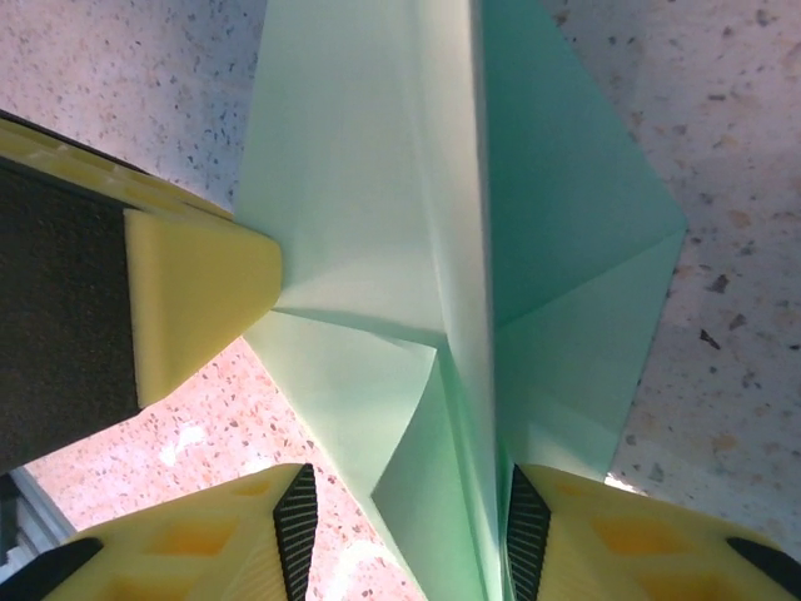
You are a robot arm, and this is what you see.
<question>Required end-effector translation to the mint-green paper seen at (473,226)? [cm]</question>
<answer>Right by 1.3 centimetres, then up by 4.2 centimetres, then forward by 3.1 centimetres.</answer>
